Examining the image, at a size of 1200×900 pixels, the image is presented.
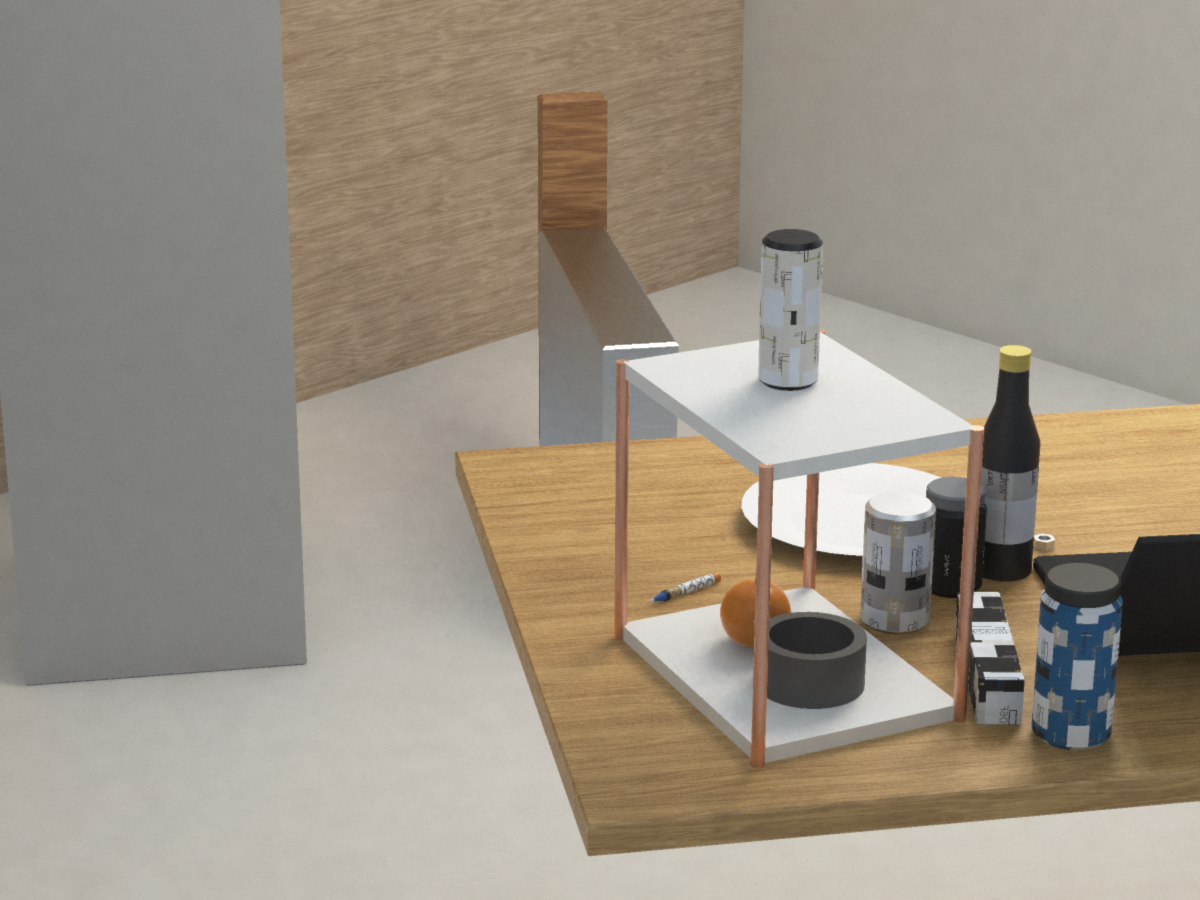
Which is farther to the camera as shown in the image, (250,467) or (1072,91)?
(1072,91)

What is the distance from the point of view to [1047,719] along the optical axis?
2297 mm

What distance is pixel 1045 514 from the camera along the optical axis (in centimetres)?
278.2

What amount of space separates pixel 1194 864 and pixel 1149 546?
1425 mm

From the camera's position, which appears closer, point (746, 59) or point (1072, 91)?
point (1072, 91)

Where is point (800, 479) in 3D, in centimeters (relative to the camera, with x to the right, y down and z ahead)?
(21.3, 3.1, 283.2)

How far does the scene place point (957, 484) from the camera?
257.9 centimetres

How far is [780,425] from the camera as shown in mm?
2256

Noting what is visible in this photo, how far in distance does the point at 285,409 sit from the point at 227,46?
56.0cm

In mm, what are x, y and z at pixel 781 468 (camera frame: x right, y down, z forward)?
(149, 15, 2180)

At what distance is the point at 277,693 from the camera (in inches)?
160.50

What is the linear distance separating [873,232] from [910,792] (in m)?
3.592

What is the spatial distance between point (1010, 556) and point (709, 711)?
426 millimetres

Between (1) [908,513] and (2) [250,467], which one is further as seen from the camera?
(2) [250,467]

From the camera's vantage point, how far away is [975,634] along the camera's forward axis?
7.911 feet

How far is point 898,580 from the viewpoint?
2.489m

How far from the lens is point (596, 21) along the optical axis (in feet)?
18.134
